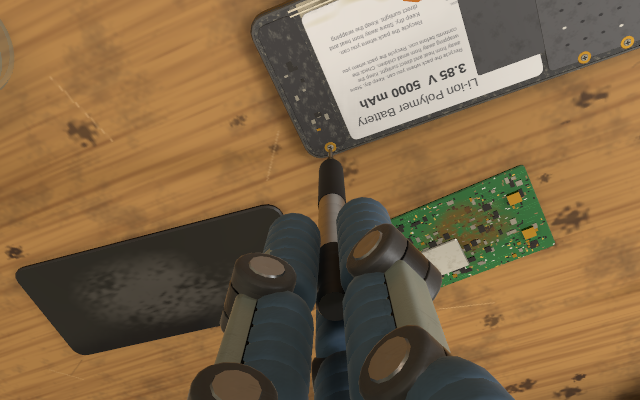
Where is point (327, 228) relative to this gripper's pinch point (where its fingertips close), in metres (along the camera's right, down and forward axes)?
(-0.002, -0.009, 0.011)

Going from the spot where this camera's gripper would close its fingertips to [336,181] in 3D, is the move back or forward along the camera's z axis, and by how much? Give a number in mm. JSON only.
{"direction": "forward", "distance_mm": 47}

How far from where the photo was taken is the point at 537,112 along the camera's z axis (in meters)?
0.261

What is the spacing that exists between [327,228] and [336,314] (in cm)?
3.7

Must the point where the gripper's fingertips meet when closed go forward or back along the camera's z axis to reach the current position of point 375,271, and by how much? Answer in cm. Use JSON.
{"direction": "back", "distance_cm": 4.0}

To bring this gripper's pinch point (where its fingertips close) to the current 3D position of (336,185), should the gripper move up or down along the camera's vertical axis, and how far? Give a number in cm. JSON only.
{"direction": "up", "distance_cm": 2.3}

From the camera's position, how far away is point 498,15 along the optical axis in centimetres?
23.0

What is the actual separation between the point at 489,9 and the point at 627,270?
0.563ft

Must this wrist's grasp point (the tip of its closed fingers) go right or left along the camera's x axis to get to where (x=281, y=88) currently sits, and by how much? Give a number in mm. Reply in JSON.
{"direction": "left", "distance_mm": 20}

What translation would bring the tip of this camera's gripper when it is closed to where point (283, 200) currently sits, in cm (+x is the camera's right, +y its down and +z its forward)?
(-2.2, -1.8, 12.3)

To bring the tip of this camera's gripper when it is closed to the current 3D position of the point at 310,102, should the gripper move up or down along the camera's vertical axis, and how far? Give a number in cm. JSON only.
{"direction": "up", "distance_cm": 6.0}

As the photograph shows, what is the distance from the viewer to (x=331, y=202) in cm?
19.5

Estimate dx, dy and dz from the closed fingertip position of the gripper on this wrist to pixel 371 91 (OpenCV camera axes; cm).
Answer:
(1.8, -6.5, 8.3)

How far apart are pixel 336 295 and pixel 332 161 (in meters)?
0.098

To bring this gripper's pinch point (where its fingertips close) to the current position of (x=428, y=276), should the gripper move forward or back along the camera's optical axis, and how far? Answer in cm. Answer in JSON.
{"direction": "back", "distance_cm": 3.6}

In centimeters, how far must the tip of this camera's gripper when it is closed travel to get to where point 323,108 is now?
10.5

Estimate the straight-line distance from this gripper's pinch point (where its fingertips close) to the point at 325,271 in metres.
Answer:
0.014

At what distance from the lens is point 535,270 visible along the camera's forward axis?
313mm

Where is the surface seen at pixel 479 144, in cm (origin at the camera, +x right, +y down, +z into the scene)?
(7.4, -2.6, 27.0)

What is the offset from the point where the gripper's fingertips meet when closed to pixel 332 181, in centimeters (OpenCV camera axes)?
(0.1, -2.5, 4.6)
